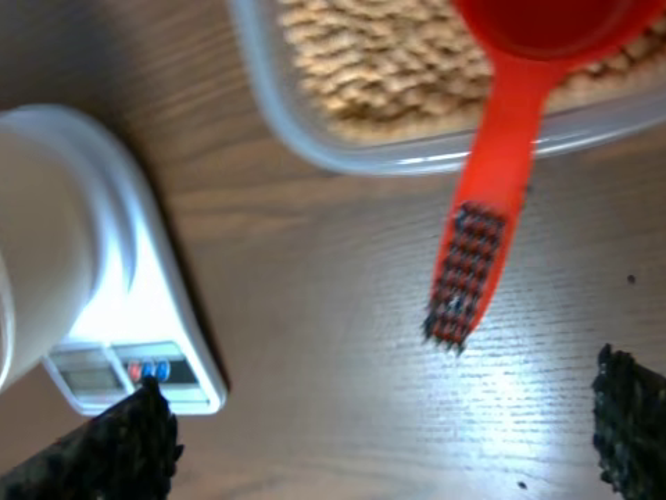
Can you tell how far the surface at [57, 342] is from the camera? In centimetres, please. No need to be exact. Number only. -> 25
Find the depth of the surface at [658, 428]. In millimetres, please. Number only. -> 68
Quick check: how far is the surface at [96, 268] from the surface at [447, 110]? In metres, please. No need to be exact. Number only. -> 0.21
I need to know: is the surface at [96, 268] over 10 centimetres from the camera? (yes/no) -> yes
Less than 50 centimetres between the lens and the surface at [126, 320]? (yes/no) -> yes
